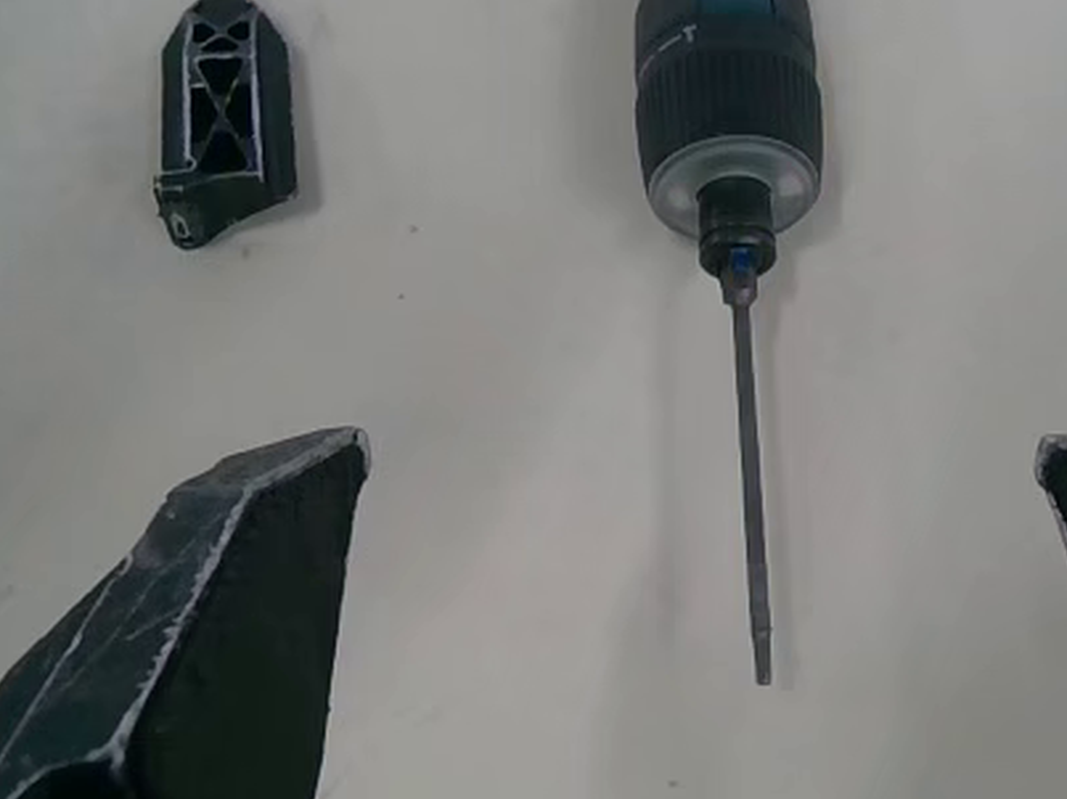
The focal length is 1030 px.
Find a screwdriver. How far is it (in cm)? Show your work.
Position in the image: (729, 93)
Opposite edges: (648, 202), (812, 199)
Apparent size = sqrt((812 - 648)^2 + (202 - 199)^2) = 164 px
True size: about 3.2 cm
Depth = focal length * true size / apparent size = 1030 * 3.2 / 164 = 20.1 cm
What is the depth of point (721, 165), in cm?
19.5
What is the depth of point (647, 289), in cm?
20.4
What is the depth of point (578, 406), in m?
0.192
